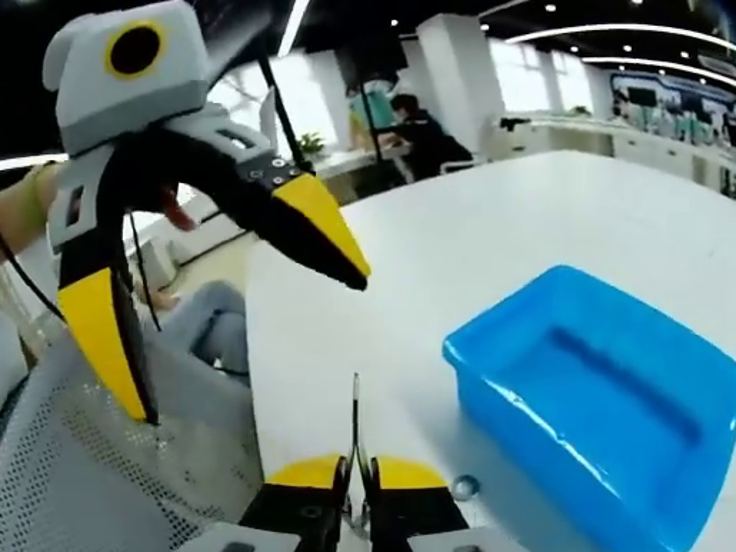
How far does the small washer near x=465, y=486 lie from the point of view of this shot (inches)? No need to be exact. around 5 inches
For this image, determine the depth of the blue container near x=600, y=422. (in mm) around 123 millimetres
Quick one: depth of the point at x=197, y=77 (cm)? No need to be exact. around 11 centimetres
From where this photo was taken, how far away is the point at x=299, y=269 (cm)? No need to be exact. around 44 centimetres
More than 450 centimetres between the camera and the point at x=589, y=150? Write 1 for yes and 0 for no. 0
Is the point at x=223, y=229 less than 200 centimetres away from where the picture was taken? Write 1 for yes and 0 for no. 0
